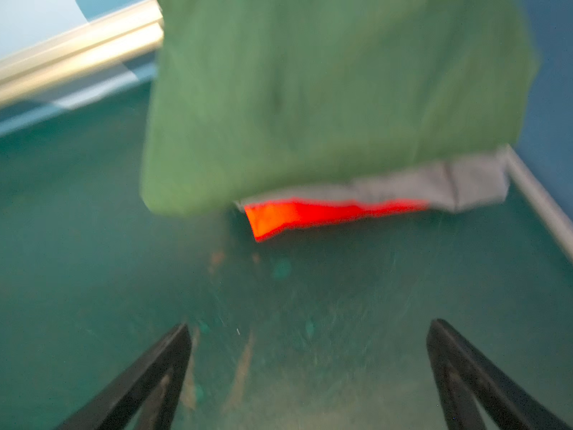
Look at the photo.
Q1. Lateral shift needed to align the end effector with the grey t-shirt at (x=438, y=184)? Answer in cm.
A1. Right by 10.5 cm

Q2. How far from the camera would you say the grey t-shirt at (x=438, y=184) is? Answer in cm.
A2. 17.9 cm

Q3. What is the fingertip distance to the red t-shirt at (x=308, y=214)? Answer in cm.
A3. 12.4 cm

